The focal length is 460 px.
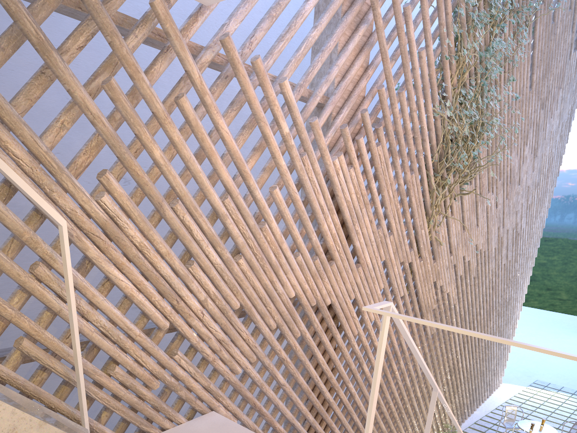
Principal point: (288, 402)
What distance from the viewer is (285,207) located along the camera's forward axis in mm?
1656

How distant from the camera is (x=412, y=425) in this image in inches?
146

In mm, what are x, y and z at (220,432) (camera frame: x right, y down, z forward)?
(-224, 95, 1519)

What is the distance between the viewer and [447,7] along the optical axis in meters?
2.19

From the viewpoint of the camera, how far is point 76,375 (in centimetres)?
117

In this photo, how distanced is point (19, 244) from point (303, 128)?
1053 mm

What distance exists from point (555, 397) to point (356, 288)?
5008 millimetres

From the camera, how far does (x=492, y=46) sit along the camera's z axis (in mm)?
2710

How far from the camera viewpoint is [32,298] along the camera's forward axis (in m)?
2.62

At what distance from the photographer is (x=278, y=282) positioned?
1.75 metres

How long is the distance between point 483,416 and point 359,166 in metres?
4.00

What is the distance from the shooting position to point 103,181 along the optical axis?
111 cm

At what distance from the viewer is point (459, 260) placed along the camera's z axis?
3399mm

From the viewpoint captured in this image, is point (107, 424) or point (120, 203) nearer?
point (120, 203)

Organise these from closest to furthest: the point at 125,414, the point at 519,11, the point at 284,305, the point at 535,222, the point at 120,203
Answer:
the point at 120,203 → the point at 125,414 → the point at 284,305 → the point at 519,11 → the point at 535,222

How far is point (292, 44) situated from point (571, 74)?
9.79 ft

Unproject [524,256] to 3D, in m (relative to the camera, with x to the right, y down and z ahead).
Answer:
(2.65, -1.64, 5.19)

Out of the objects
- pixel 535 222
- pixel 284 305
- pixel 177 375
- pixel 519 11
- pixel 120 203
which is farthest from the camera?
pixel 535 222

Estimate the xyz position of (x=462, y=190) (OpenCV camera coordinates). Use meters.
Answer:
(1.12, -1.36, 2.98)

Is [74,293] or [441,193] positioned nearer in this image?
[74,293]

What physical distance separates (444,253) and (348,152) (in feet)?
4.79

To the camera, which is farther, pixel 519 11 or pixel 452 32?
pixel 519 11

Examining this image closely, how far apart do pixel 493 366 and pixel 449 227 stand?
2.94 meters
